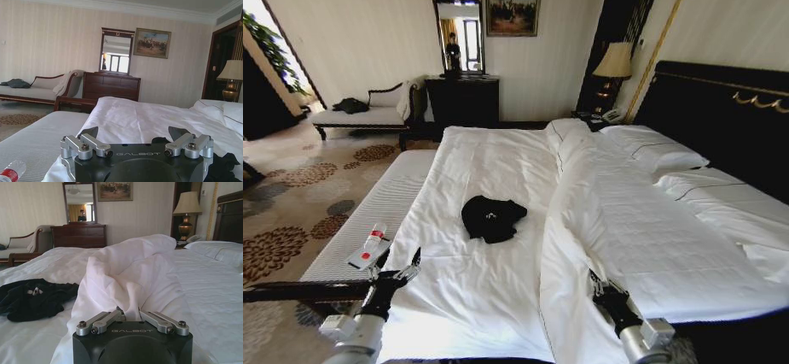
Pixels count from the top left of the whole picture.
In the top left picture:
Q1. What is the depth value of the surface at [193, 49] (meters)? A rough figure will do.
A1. Around 3.67 m.

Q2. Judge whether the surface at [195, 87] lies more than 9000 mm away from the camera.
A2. No

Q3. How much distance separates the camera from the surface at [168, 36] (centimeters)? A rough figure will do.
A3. It's roughly 363 cm from the lens.

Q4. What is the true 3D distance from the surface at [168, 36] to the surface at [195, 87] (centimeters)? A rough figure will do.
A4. Looks like 136 cm.

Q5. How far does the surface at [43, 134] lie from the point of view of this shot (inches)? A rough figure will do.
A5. About 42 in.

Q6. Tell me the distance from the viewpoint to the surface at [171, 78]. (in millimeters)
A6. Looks like 3731 mm.

